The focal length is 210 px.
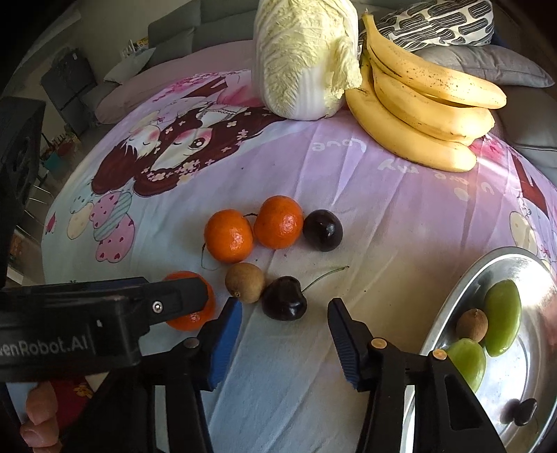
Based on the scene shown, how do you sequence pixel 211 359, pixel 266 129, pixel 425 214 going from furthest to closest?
pixel 266 129, pixel 425 214, pixel 211 359

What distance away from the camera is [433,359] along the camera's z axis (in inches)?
2.42

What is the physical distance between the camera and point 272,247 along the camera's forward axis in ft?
0.467

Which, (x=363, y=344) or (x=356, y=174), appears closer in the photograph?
(x=363, y=344)

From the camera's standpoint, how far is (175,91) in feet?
1.144

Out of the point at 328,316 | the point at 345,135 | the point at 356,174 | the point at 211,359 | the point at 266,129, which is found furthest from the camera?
the point at 266,129

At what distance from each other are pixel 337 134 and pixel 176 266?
0.201 metres

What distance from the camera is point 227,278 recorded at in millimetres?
132

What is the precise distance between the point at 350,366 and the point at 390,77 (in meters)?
0.238

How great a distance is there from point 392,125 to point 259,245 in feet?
0.560

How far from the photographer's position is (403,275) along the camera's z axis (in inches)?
5.12

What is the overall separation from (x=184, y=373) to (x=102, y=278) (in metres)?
0.186

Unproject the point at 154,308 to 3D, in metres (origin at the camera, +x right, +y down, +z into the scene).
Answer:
(-0.057, 0.027, 0.079)

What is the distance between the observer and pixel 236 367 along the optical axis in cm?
11.9

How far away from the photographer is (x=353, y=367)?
0.071 m

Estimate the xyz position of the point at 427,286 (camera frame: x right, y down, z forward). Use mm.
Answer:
(101, 28, 123)

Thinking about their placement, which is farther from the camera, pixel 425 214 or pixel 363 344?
pixel 425 214

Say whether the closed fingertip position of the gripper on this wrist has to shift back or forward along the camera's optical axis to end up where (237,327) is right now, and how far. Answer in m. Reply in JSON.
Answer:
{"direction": "back", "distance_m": 0.025}

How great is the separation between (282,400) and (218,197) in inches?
6.57

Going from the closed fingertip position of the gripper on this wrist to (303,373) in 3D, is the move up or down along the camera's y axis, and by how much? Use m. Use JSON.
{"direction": "down", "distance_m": 0.040}

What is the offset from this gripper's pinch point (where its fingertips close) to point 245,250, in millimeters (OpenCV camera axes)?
(-26, -34, 10)

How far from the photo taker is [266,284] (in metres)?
0.142

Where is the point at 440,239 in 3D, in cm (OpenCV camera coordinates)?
(12.5, -0.5, 13.5)

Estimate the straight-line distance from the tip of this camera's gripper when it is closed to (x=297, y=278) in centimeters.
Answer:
2.2

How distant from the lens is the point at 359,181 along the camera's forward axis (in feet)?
0.556

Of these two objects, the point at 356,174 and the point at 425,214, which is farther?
the point at 356,174

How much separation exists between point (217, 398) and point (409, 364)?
0.378ft
